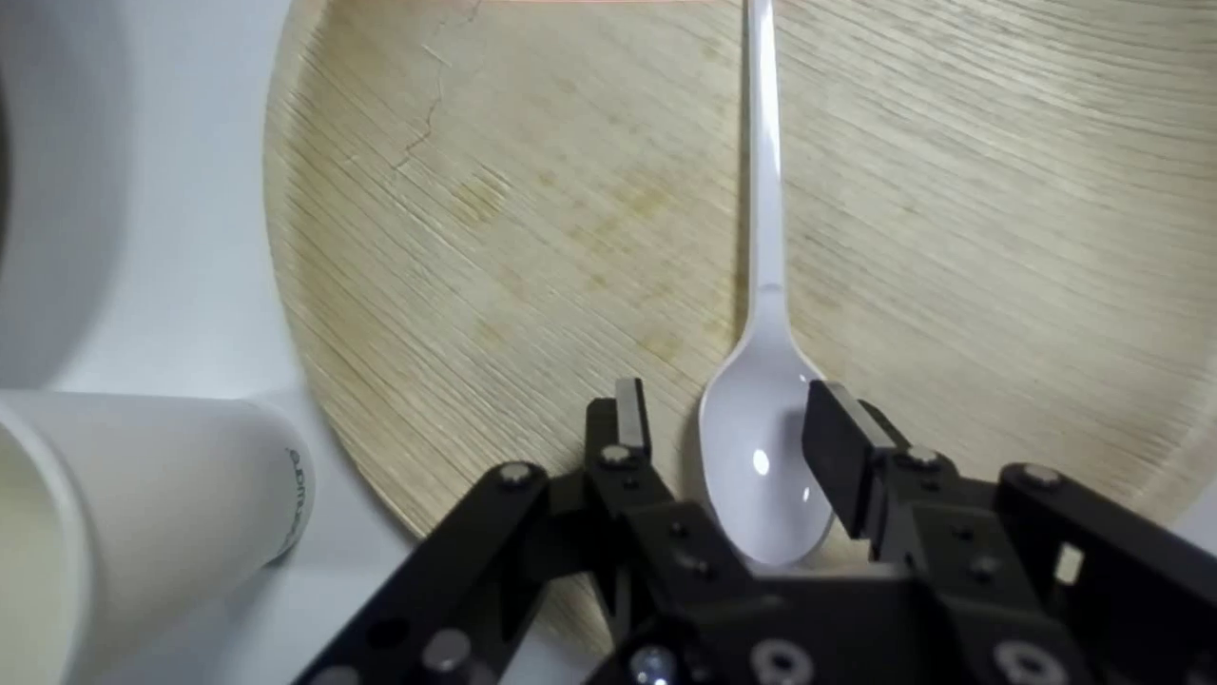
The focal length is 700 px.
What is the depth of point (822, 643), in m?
0.08
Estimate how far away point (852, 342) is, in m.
0.19
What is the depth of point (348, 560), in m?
0.22
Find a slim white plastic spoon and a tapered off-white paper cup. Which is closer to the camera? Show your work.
Slim white plastic spoon: pixel (769, 304), depth ≈ 18.9 cm
Tapered off-white paper cup: pixel (181, 477), depth ≈ 15.8 cm
Depths: 15.8 < 18.9
Answer: tapered off-white paper cup
